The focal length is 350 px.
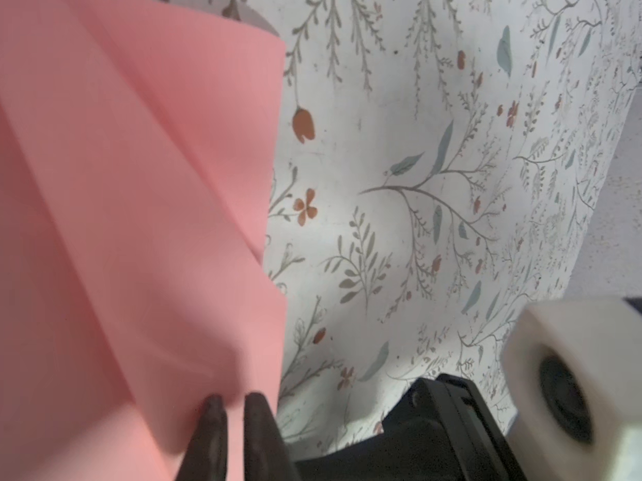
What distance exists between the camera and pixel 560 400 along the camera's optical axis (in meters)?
0.10

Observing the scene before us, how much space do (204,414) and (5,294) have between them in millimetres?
50

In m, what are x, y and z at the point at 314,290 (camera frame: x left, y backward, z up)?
(0.004, -0.141, -0.018)

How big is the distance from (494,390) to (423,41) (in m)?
0.41

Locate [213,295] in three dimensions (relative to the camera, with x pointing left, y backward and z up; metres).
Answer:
(0.029, -0.089, -0.014)

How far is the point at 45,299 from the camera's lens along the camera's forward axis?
63 millimetres

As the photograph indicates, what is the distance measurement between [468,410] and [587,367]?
0.265ft

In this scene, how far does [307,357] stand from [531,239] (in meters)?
0.33

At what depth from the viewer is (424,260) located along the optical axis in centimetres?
21.4

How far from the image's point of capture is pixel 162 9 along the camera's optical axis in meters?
0.07

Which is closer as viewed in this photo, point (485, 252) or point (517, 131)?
point (517, 131)

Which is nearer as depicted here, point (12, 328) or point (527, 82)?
point (12, 328)

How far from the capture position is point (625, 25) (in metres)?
0.45

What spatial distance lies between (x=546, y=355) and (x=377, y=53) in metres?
0.10

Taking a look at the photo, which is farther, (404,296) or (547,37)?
(547,37)

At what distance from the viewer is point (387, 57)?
5.35 inches

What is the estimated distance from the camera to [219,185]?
0.09 m

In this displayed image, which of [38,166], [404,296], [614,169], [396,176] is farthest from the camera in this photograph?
[614,169]

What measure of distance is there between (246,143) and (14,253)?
0.06 meters

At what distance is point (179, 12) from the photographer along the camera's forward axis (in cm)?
6.9

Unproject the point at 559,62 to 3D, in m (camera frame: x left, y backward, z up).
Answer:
(-0.175, -0.307, 0.129)

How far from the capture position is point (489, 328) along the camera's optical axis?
36.4 centimetres

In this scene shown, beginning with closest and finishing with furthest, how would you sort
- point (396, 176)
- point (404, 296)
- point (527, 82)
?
1. point (396, 176)
2. point (404, 296)
3. point (527, 82)
